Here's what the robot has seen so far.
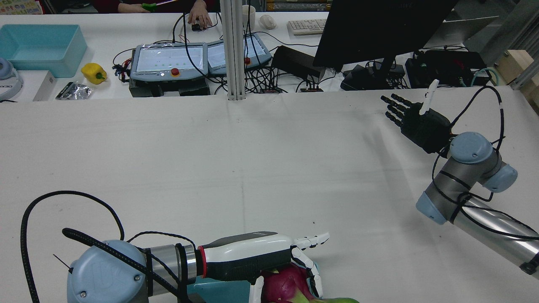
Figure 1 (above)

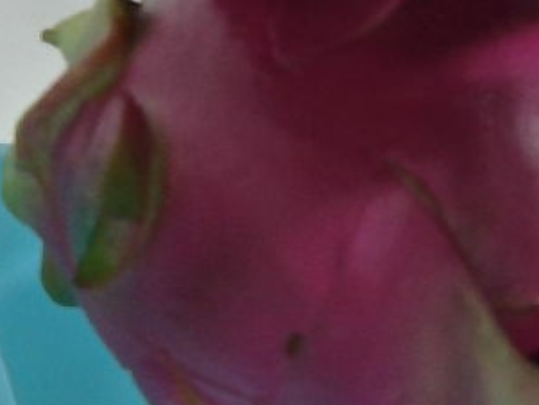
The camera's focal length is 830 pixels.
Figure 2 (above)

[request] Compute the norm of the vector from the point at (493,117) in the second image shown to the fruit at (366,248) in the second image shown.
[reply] My estimate is 2.1 cm.
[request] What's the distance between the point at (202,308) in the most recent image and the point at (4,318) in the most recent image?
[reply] roughly 25.4 cm
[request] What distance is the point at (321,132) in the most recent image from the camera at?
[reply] About 9.8 cm.
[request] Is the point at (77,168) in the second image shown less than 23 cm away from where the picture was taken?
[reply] yes
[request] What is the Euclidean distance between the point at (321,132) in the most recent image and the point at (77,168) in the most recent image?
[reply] Straight line: 3.2 cm.
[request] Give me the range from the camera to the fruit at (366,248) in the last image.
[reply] 9.5 cm.
